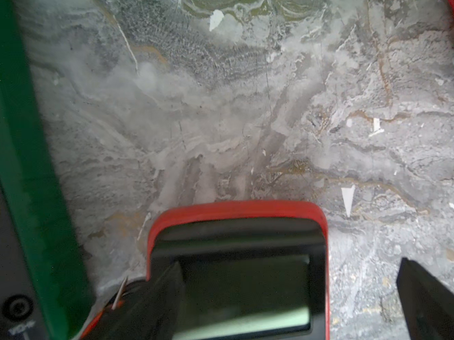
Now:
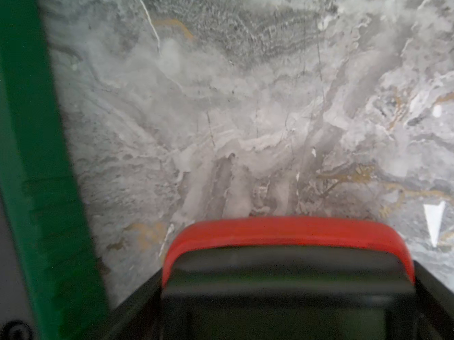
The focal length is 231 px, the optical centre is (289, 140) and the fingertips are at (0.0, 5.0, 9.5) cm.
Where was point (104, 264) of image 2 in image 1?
[86, 250]
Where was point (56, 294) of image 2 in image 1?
[53, 271]
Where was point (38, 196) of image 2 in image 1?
[33, 192]
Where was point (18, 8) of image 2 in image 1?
[2, 29]
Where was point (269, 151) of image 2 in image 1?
[230, 152]
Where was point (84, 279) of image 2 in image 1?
[72, 261]
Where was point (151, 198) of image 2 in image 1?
[130, 192]
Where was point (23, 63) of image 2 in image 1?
[11, 78]
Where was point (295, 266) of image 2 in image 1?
[248, 231]
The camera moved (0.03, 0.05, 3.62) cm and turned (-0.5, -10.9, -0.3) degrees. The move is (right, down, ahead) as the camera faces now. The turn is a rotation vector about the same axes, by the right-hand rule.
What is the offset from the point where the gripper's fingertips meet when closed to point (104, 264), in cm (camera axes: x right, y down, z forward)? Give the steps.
Match in image 1: (86, 250)
Lens distortion: small
Corrected for the turn = (86, 250) rotated by (0.5, 10.9, 0.3) degrees = (154, 233)
Parallax in x = 154 - 104 = 50 px
Pixels from centre = 154 - 289 = -135 px
Depth = (focal length · move right - pixels from centre · move ahead) / parallax = (231 · 0.03 - (-135) · 3.62) / 50 = (6.93 - (-488.7)) / 50 = 495.63 / 50 = 9.9 cm
Right of the camera ≈ -8.0 cm
Down from the camera ≈ 5.0 cm
Offset = (right, down, depth) - fingertips = (-8.0, 5.0, 9.9) - (0.0, 5.0, 9.5) = (-8.0, 0.0, 0.4) cm
Is that point where the fingertips would close? no
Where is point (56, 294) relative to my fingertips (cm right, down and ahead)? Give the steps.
Match in image 1: (53, 271)
Lens distortion: small
Corrected for the turn = (53, 271) rotated by (0.5, 10.9, 0.3) degrees = (129, 248)
Parallax in x = 129 - 56 = 73 px
Pixels from centre = 129 - 289 = -160 px
Depth = (focal length · move right - pixels from centre · move ahead) / parallax = (231 · 0.03 - (-160) · 3.62) / 73 = (6.93 - (-579.2)) / 73 = 586.13 / 73 = 8.0 cm
Right of the camera ≈ -8.2 cm
Down from the camera ≈ 5.0 cm
Offset = (right, down, depth) - fingertips = (-8.2, 5.0, 8.0) - (0.0, 5.0, 9.5) = (-8.2, 0.0, -1.5) cm
Is that point where the fingertips would close? no
